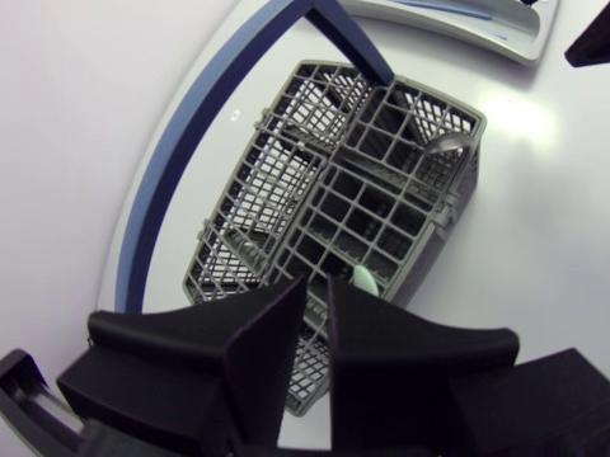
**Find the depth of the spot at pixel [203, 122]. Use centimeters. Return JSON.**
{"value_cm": 9.1}

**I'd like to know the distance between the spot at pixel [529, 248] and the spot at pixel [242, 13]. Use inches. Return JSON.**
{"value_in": 25.7}

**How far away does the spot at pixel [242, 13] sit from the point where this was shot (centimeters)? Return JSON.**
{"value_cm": 48.2}

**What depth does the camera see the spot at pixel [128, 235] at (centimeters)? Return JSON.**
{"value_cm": 10.1}

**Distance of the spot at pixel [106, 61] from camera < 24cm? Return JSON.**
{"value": false}

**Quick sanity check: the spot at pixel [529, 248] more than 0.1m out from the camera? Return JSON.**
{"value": true}

